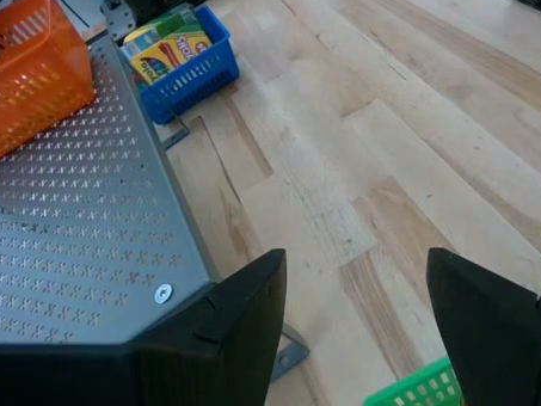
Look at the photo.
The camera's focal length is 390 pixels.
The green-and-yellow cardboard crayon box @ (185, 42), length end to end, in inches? I'd put the green-and-yellow cardboard crayon box @ (185, 42) at 3.6 inches.
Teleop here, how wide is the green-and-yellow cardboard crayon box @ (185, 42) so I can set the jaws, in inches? Around 1.6 inches across.
